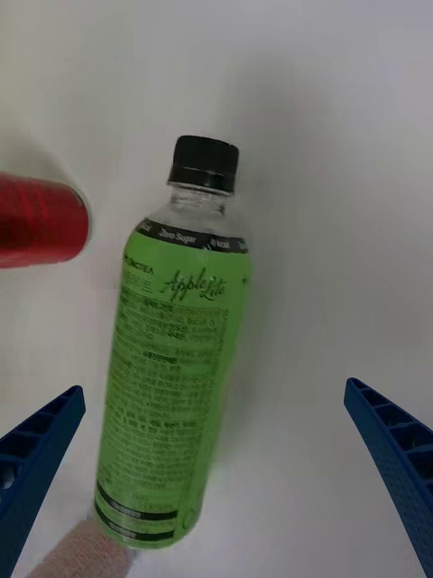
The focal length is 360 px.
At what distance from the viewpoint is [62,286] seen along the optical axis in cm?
24.9

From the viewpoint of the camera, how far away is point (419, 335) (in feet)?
0.57

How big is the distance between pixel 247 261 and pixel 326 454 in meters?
0.12

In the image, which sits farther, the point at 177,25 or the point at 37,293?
the point at 37,293

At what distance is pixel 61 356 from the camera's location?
0.851 feet

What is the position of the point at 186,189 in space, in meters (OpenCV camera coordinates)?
(-0.013, -0.045, 0.160)

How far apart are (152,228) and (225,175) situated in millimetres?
41

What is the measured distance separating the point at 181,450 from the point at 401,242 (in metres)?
0.15

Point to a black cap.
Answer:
[207,162]

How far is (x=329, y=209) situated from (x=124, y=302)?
11.2 cm

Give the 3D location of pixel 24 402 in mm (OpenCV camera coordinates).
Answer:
(-153, 90, 281)

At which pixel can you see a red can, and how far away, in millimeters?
(41, 220), 193 millimeters

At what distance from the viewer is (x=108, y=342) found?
242 millimetres

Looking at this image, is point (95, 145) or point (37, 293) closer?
point (95, 145)

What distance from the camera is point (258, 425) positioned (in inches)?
8.37

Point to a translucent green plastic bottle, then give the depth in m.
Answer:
[176, 379], 0.158 m

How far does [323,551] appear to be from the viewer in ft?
0.69

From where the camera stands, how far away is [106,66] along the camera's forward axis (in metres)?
0.21

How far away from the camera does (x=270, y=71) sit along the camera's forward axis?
180 millimetres

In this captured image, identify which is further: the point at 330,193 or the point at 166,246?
the point at 330,193
